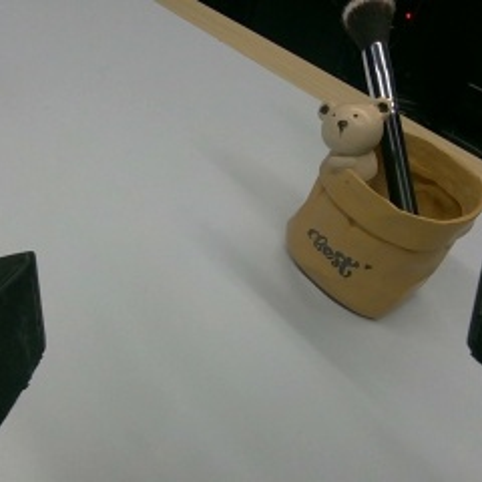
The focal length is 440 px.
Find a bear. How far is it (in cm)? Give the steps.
Position in the image: (354, 121)
Endpoints: (355, 103), (355, 171)
Size in the image = 171 - 103 = 68 px
Actual size ≈ 3.1 cm
Distance from the camera = focal length · actual size / size in the image = 440 · 3.1 / 68 = 20.1 cm
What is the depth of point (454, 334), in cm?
24.1
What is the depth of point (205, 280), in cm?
24.7
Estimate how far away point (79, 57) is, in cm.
42.0
